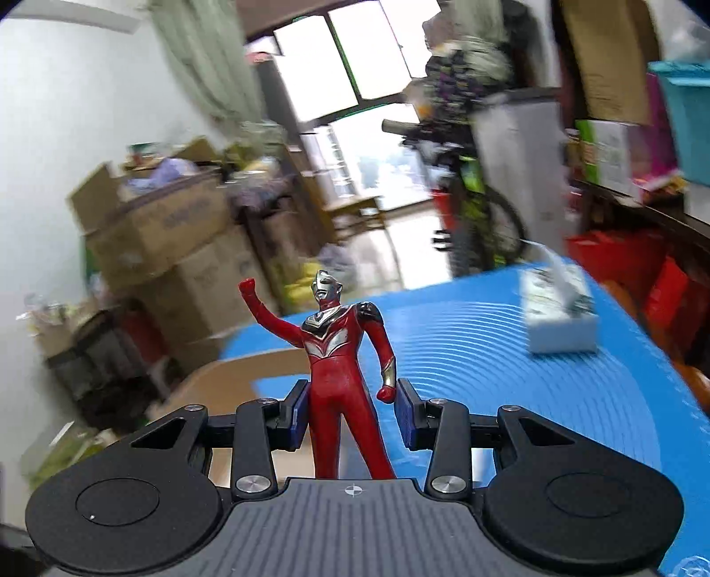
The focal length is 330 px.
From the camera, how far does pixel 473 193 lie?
94.0 cm

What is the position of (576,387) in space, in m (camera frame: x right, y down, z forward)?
(0.237, 0.080, 0.291)

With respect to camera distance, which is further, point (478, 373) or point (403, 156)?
point (403, 156)

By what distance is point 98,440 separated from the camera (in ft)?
2.43

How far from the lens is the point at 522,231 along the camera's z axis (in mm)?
1316

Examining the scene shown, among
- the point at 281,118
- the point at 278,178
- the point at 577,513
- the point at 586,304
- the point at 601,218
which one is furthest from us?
the point at 281,118

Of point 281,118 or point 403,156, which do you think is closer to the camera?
point 281,118

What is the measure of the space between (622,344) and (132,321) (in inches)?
50.20

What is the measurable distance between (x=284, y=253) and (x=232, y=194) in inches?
19.19

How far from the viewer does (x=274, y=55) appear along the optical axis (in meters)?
1.96

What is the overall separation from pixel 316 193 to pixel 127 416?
1.61 metres

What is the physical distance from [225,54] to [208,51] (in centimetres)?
14.1

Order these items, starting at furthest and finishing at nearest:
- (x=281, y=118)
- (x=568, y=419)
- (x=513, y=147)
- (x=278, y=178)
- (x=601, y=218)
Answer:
(x=281, y=118) > (x=278, y=178) > (x=513, y=147) > (x=601, y=218) > (x=568, y=419)

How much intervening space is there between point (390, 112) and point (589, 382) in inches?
122.26

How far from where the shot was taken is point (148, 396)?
991mm

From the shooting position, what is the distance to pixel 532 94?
100.8cm

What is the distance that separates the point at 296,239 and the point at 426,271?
76.2cm

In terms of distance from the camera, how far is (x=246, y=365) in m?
0.34

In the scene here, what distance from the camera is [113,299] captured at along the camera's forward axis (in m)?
0.94

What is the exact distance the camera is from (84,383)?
93.9 cm

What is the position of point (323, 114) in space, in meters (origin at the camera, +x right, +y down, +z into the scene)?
(-0.291, -1.861, 2.730)

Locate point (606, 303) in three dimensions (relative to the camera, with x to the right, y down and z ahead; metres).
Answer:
(0.364, -0.013, 0.379)

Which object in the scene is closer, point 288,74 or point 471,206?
point 471,206
